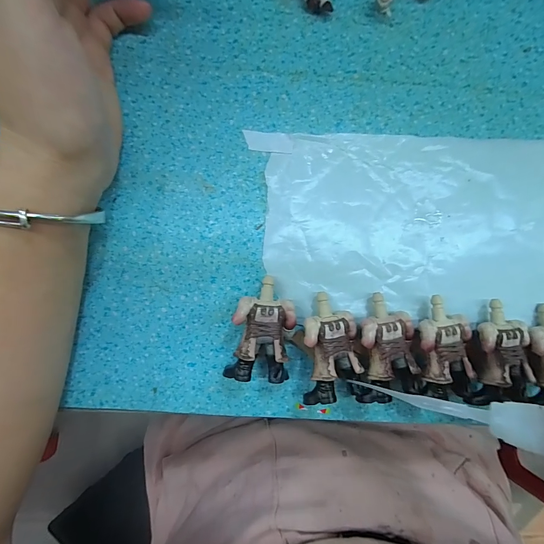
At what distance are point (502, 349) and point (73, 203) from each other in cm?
24.1

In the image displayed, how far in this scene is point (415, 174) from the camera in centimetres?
19.7

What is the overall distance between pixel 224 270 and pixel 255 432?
0.204 meters

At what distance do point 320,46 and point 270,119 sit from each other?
0.054 meters

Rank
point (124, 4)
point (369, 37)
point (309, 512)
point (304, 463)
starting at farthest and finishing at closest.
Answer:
point (304, 463), point (309, 512), point (369, 37), point (124, 4)

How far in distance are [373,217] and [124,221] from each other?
6.03 inches

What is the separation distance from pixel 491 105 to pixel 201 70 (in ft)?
0.592

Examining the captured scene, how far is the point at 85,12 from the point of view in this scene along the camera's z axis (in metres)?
0.170

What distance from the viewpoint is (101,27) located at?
7.06 inches

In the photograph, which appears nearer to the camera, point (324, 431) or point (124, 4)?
point (124, 4)

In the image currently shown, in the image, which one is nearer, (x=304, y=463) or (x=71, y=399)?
(x=71, y=399)

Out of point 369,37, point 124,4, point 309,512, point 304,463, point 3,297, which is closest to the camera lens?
point 3,297

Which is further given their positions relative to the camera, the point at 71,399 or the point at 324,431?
the point at 324,431

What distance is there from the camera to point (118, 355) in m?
0.196

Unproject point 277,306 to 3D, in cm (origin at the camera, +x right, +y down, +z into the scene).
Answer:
(0.3, 2.0, 18.4)

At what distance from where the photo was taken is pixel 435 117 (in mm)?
197

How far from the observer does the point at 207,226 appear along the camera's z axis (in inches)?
7.69

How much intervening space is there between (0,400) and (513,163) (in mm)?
307

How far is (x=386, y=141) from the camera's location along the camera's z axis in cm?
19.6

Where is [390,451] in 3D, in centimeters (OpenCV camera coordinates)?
(11.2, 16.9, 29.9)

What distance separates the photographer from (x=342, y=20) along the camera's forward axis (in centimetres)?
19.4

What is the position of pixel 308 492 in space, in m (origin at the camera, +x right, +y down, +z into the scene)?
(0.030, 0.184, 0.265)

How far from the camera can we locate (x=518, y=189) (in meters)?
0.197
